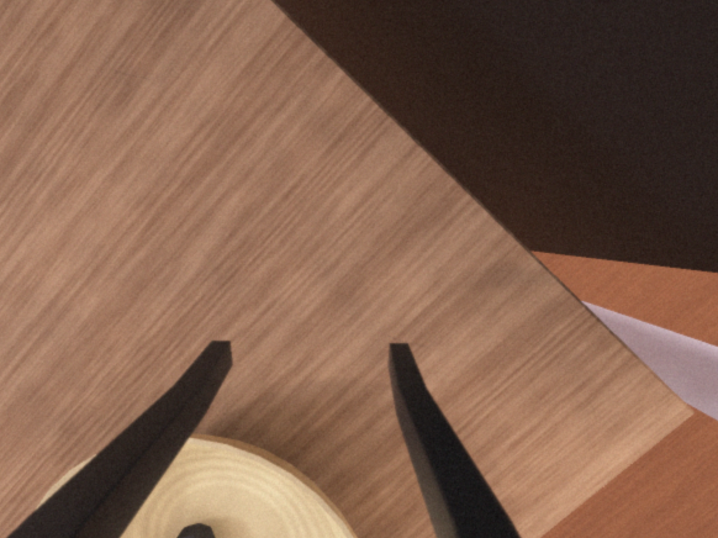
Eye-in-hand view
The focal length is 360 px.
The spot at (25, 322) appears at a camera distance of 0.225 meters.
From where the picture was taken, the spot at (143, 10) is about 0.201 meters away.
The range from the camera to the spot at (172, 507) is 0.226 meters.
The spot at (350, 247) and the spot at (571, 138) differ in depth, and the closer of them is the spot at (350, 247).
The direct distance between the spot at (172, 507) and the spot at (350, 247) works out to 0.200 meters.
